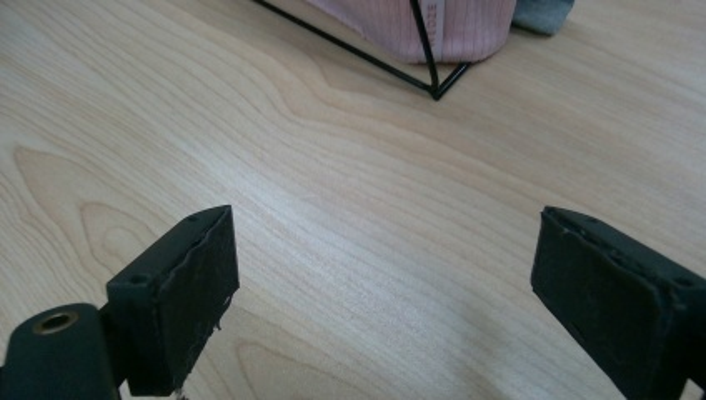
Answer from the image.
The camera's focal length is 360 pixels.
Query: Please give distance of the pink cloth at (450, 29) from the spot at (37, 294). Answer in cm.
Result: About 20.7 cm.
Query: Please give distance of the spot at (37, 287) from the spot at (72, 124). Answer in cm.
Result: About 8.6 cm.
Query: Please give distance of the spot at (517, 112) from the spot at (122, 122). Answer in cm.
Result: About 19.4 cm.
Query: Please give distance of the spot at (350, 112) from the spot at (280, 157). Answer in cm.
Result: About 4.1 cm.
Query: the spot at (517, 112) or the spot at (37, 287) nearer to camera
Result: It looks like the spot at (37, 287) is nearer.
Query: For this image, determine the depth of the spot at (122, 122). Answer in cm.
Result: Somewhere near 18.1 cm.
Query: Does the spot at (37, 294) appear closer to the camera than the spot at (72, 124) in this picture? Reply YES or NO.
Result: YES
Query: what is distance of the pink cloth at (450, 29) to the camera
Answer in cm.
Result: Approximately 16.8 cm.
